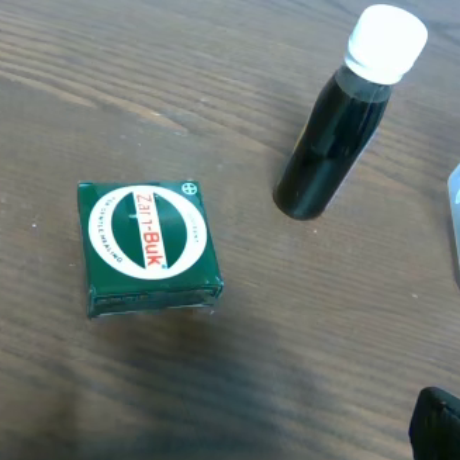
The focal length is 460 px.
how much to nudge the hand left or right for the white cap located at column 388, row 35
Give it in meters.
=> right by 0.09 meters
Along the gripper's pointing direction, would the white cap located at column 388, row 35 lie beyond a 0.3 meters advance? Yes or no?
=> no
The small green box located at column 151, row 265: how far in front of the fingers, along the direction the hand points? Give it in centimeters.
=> 11 centimeters
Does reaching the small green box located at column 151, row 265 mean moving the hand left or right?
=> left
